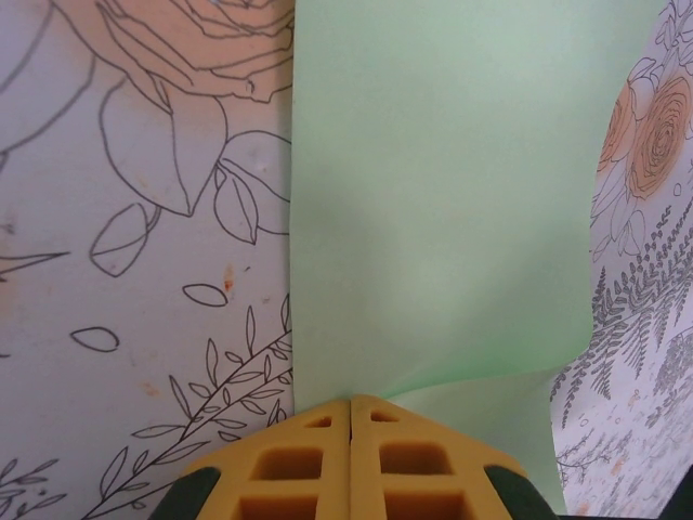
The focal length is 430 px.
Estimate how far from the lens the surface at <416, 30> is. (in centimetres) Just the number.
6.9
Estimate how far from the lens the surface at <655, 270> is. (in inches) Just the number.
7.1
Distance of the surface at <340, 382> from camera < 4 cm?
no
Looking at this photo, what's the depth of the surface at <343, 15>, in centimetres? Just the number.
6.1
